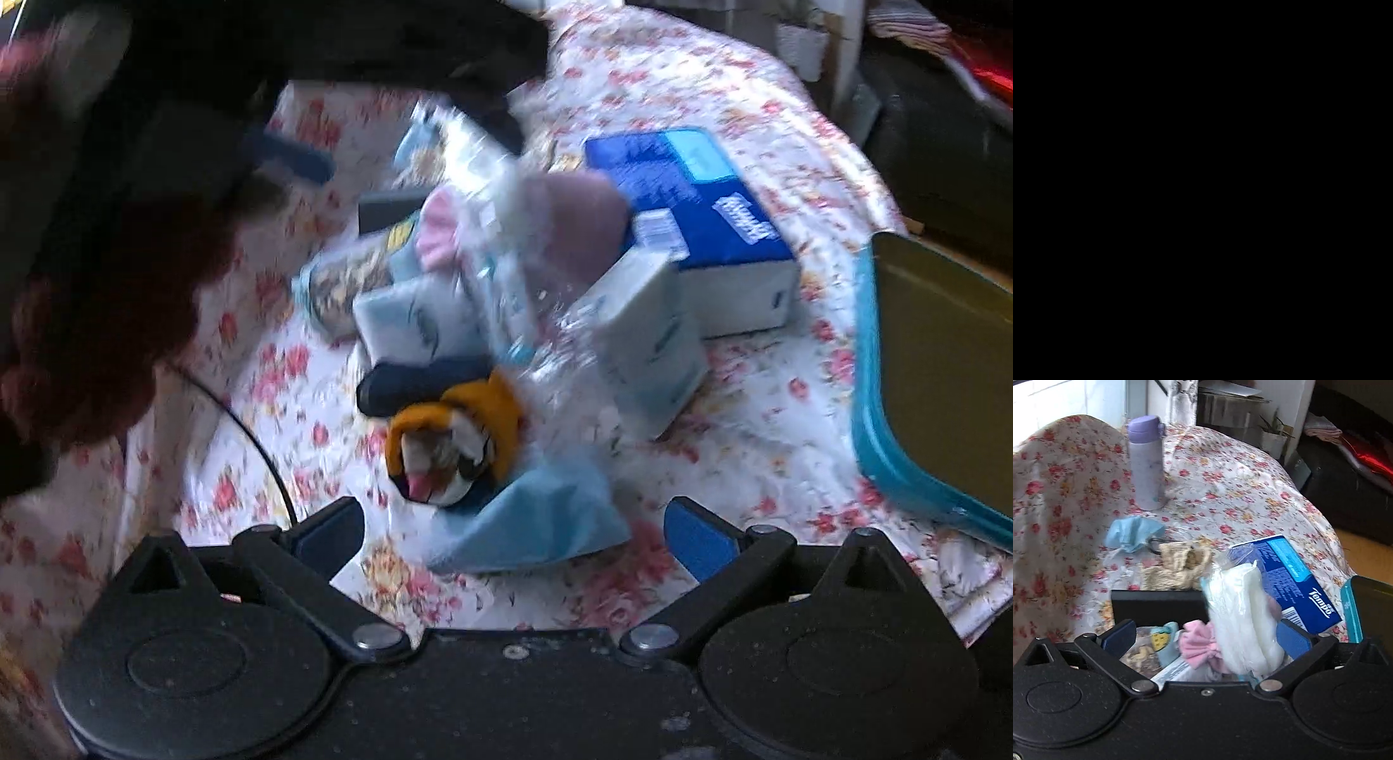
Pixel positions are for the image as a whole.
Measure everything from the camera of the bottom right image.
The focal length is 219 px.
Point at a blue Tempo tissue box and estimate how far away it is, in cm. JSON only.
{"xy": [1290, 581], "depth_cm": 24.9}
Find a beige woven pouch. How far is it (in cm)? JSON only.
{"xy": [1176, 566], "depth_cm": 22.0}
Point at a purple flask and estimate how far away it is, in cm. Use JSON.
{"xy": [1146, 464], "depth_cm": 32.5}
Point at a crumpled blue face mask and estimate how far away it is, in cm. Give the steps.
Location: (1132, 534)
Edge pixels: (1130, 553), (1140, 515)
Size in the image = sqrt((1140 - 1130)^2 + (553 - 515)^2) = 39 px
Physical size ≈ 5.7 cm
Distance = focal length * physical size / size in the image = 219 * 5.7 / 39 = 32.0 cm
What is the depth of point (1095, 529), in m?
0.33
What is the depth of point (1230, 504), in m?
0.43
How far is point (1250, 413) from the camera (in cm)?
72.4
